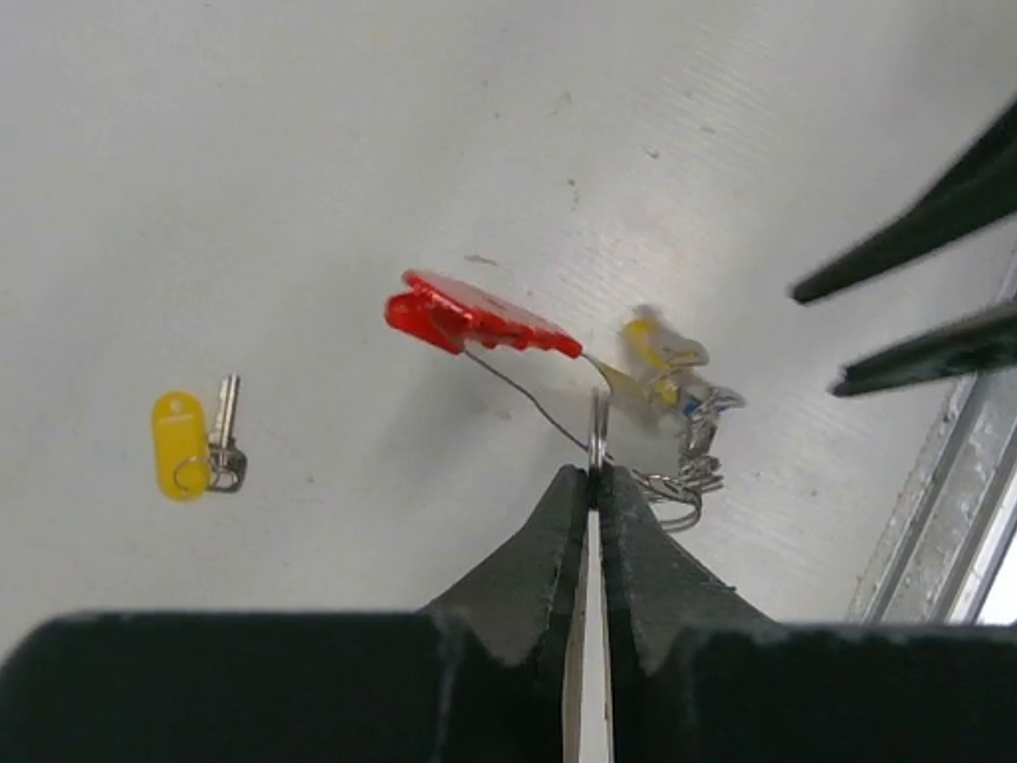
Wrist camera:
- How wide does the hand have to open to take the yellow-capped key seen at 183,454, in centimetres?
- 2.2 cm.
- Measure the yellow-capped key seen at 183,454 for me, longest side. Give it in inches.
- 1.9 in.
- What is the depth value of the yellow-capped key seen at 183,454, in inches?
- 13.4 in.
